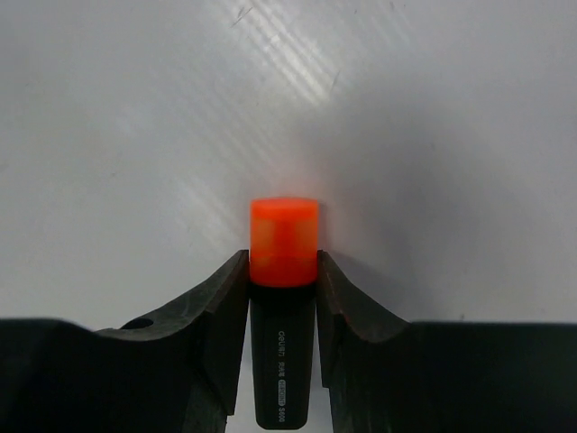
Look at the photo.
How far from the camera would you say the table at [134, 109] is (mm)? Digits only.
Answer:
149
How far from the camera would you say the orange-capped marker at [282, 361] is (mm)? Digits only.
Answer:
139
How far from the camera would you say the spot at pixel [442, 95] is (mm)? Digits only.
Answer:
134
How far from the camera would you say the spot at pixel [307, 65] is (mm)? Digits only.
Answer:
136
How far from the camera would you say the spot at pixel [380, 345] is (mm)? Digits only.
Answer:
37
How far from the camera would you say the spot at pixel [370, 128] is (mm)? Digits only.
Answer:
140
